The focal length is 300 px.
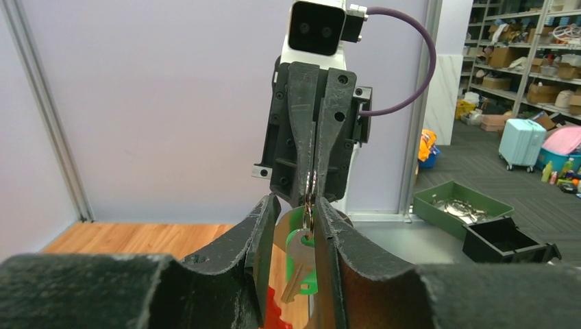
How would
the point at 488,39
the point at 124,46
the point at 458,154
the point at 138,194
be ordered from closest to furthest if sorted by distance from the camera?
the point at 124,46, the point at 138,194, the point at 458,154, the point at 488,39

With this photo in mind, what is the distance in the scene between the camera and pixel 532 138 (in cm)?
306.9

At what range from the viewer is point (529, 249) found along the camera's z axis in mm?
646

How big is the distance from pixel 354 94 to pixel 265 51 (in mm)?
577

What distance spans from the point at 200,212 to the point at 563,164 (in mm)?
3652

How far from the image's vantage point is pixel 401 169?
0.867m

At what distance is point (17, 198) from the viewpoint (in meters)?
0.741

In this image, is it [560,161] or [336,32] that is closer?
[336,32]

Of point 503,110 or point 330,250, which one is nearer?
point 330,250

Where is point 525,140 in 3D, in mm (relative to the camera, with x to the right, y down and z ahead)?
(2425, -281, 3096)

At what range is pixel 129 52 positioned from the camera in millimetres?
763

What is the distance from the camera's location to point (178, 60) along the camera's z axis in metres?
0.768

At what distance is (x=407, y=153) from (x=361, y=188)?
0.559 feet

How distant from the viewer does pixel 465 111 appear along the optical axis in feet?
16.388

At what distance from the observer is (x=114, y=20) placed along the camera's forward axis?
0.734 metres

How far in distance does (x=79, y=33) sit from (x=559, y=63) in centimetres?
512.9

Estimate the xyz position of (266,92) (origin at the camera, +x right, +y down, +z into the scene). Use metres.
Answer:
(-0.078, -0.200, 0.795)

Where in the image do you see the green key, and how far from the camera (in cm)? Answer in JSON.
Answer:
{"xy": [299, 263], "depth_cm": 15.0}
